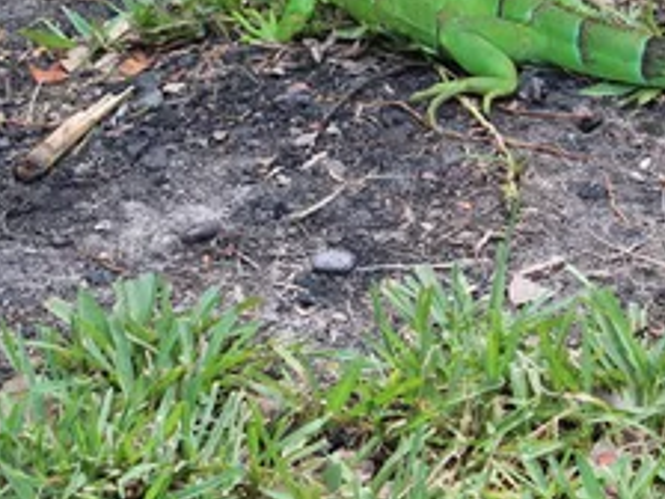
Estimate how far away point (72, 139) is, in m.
4.055
